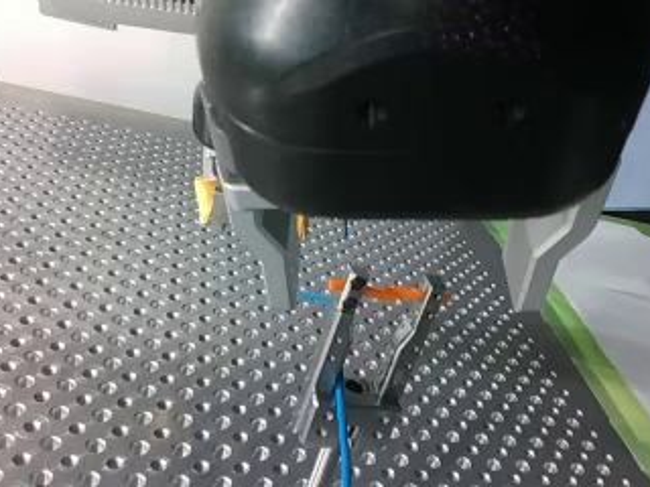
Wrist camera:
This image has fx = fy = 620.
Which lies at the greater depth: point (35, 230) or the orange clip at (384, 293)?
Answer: point (35, 230)
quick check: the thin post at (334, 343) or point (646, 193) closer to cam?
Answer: thin post at (334, 343)
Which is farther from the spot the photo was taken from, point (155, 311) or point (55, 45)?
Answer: point (55, 45)
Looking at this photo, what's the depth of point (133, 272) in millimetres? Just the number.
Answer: 434
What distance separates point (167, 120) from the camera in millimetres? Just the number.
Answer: 702
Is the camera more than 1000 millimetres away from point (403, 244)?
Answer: no
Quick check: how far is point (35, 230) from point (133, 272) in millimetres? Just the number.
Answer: 78
